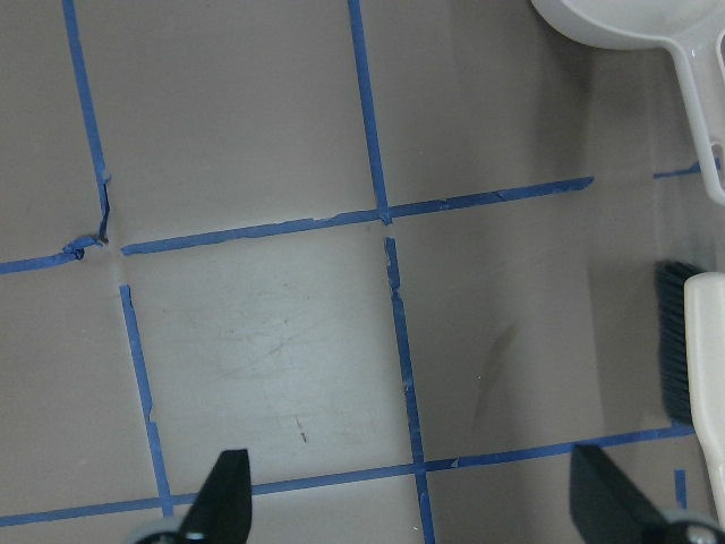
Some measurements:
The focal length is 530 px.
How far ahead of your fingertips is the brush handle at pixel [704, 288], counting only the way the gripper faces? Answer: Around 25.9 centimeters forward.
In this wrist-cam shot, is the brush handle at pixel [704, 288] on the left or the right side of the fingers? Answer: The answer is right.
